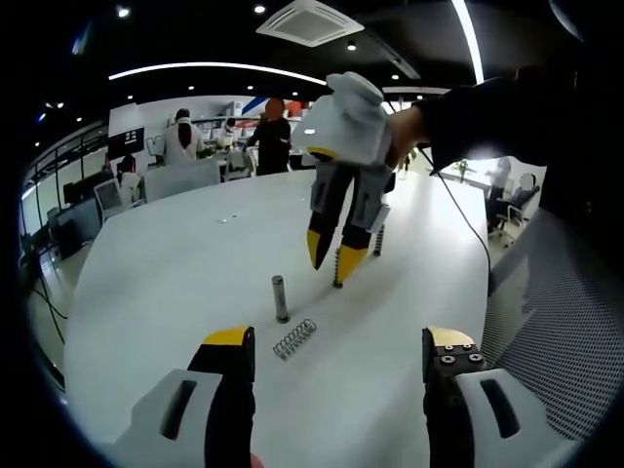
- What depth would a depth sensor at the camera report for the loose spring at 293,337 (centimetres)? No need to be exact. Reply in plain English.
- The distance from the camera to the loose spring at 293,337 is 20 cm.
- I want to know how far the bare metal pin at 281,297 is from the camera. Use centimetres. No need to be exact. Reply in plain English.
- The z-distance from the camera to the bare metal pin at 281,297 is 20 cm.
- Looking at this photo, what's the depth of the spot at pixel 242,343 (centimetres)? No need to be exact. Reply in plain English.
- The photo places the spot at pixel 242,343 at a depth of 8 cm.
- Which lies at the greater depth: the spot at pixel 309,165 or the spot at pixel 444,161? Reply in plain English.
- Depth comparison of the spot at pixel 309,165 and the spot at pixel 444,161: the farther is the spot at pixel 309,165.
